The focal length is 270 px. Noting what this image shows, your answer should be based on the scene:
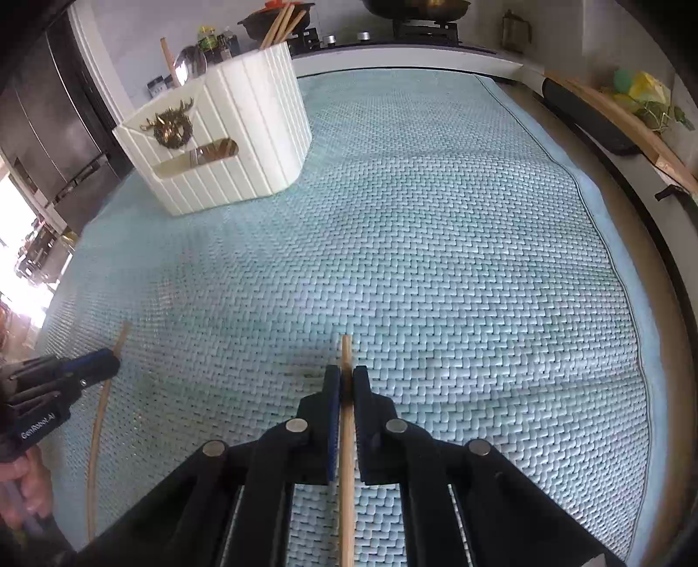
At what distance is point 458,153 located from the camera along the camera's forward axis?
0.212m

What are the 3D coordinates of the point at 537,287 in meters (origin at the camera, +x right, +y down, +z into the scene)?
(0.124, -0.009, 0.140)

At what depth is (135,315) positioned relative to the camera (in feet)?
0.597

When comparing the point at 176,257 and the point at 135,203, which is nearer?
the point at 176,257

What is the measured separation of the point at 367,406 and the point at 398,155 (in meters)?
0.223

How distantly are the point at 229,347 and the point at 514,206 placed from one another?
0.766 ft

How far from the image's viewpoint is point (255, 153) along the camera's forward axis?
17.8 cm

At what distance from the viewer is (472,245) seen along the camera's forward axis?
0.162 metres

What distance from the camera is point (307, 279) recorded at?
0.167 meters

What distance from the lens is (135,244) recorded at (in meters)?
0.236

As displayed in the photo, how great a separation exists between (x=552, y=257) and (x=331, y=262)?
0.160 metres

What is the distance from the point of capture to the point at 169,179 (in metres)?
0.191

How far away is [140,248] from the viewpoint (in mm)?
229

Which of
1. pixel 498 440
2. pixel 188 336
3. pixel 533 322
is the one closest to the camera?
pixel 498 440

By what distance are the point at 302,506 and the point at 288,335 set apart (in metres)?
0.095

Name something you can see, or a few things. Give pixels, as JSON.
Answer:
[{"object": "fridge", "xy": [47, 130]}, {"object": "pan", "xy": [418, 13]}]

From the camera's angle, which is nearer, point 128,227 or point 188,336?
point 188,336

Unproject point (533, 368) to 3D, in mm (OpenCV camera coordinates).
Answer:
(104, 37, 118)
